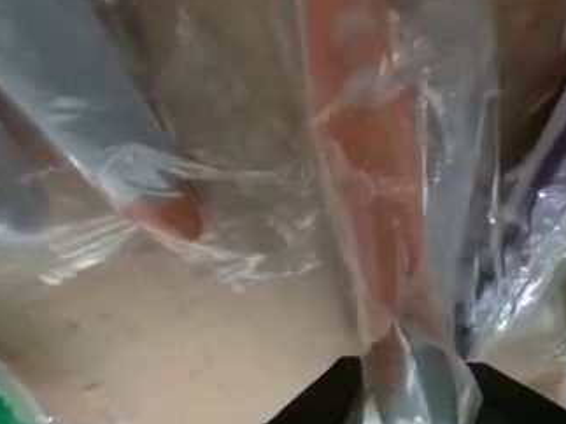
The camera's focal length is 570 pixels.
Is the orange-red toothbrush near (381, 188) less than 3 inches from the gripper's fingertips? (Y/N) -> Y
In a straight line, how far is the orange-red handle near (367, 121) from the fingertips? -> 5.6 centimetres
